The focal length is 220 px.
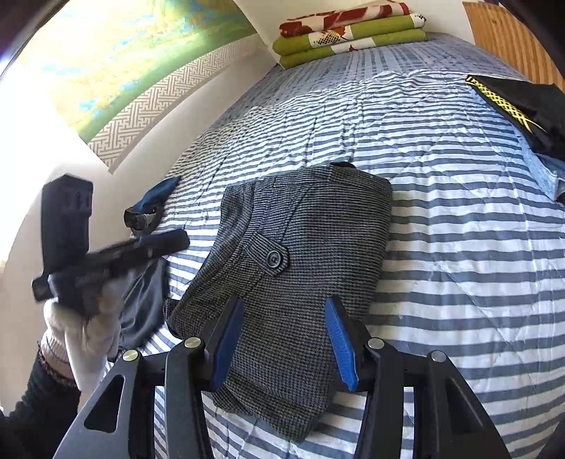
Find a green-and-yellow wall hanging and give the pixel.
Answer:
(116,59)

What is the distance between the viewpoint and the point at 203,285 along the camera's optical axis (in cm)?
21.2

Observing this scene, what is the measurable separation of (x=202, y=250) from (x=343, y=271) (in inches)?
10.45

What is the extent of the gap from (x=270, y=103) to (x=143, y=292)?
701mm

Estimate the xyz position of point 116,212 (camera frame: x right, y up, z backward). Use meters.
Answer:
(-0.583, 0.116, -0.607)

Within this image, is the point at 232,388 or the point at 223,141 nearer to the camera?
the point at 232,388

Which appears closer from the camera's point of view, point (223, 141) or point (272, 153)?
point (272, 153)

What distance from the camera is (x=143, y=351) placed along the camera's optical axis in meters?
0.307

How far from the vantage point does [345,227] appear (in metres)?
0.177

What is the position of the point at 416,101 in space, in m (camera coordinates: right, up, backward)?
(0.253, 0.270, -0.284)

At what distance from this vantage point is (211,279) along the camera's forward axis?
214mm

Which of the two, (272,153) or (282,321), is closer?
(282,321)

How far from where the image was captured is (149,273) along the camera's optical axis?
1.172 feet

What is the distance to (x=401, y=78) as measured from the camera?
0.354m

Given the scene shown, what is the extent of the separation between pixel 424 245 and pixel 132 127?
2.862ft

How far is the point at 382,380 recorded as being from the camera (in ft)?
0.177

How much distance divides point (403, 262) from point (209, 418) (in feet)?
0.895

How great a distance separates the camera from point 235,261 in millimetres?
214
